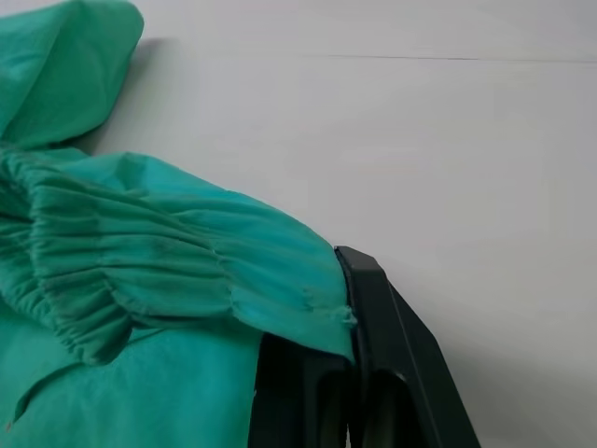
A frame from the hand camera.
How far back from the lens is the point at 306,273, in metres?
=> about 0.074 m
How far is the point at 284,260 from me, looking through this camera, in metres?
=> about 0.076 m
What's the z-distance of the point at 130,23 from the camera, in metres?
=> about 0.267 m
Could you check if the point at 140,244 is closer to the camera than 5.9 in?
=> yes
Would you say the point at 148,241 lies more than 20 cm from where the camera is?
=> no
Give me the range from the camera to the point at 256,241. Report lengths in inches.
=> about 3.2 in
